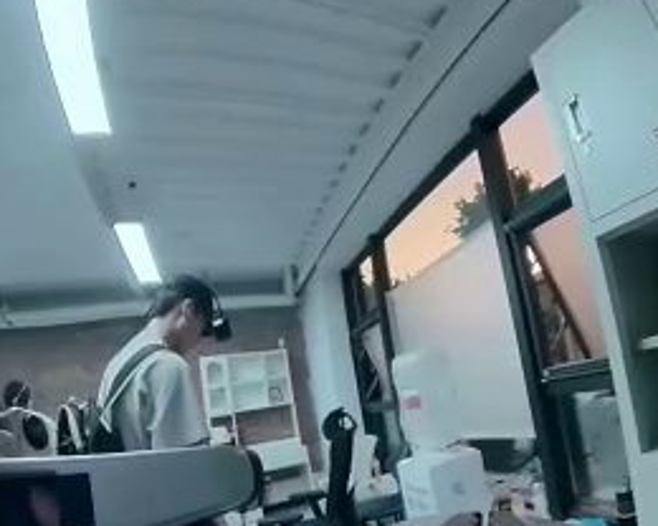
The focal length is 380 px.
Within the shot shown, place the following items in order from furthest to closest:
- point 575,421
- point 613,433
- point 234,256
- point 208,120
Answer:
1. point 234,256
2. point 208,120
3. point 575,421
4. point 613,433

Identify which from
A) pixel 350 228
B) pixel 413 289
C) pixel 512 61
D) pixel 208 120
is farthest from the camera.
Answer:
pixel 350 228

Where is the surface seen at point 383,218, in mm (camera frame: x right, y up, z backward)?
(436, 373, -3240)

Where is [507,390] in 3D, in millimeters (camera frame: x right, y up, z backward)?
(891, -660, -1751)

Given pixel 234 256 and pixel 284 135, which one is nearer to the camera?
pixel 284 135

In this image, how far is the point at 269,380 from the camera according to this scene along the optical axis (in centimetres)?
449.2

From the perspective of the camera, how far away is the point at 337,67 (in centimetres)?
210.3

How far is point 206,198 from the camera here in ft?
10.643

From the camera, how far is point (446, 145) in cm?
231.9

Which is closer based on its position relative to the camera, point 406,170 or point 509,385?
point 509,385

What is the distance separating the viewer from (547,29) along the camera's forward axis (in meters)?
1.436

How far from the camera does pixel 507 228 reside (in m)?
1.732

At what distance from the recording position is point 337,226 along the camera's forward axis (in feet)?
11.182

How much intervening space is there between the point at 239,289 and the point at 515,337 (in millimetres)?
3567

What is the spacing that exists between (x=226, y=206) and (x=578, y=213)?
3.083 meters

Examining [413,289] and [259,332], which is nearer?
[413,289]

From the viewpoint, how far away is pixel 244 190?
3209 millimetres

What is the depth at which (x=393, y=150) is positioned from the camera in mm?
2406

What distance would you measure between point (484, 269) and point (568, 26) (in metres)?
1.487

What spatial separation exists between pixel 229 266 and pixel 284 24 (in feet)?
10.264

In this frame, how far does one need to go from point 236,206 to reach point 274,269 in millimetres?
1518

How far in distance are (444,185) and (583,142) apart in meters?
1.908

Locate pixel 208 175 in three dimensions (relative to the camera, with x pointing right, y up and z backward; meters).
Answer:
(-0.881, 0.630, -2.960)
